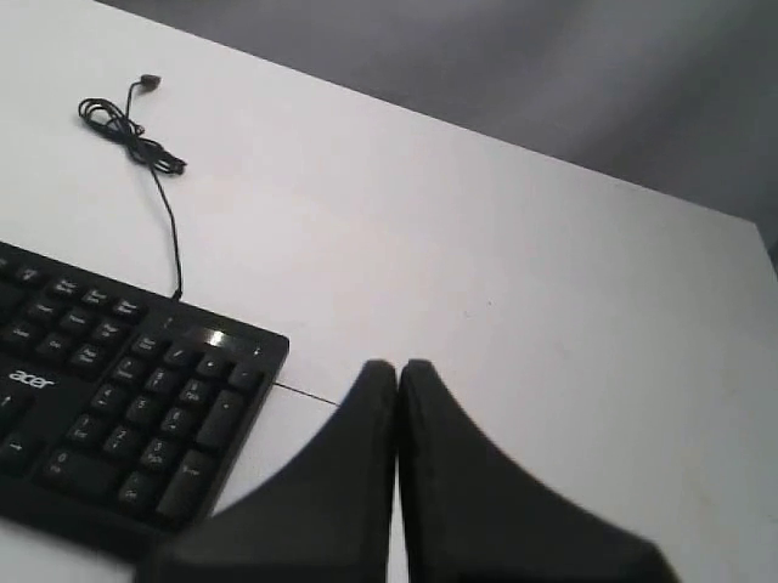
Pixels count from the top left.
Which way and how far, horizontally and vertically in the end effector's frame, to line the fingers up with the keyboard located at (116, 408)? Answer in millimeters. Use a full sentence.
Move the gripper 139 mm to the left and 103 mm down.

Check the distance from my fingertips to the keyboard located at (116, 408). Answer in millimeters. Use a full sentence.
Distance from the claw tips to the keyboard located at (116, 408) is estimated at 240 mm.

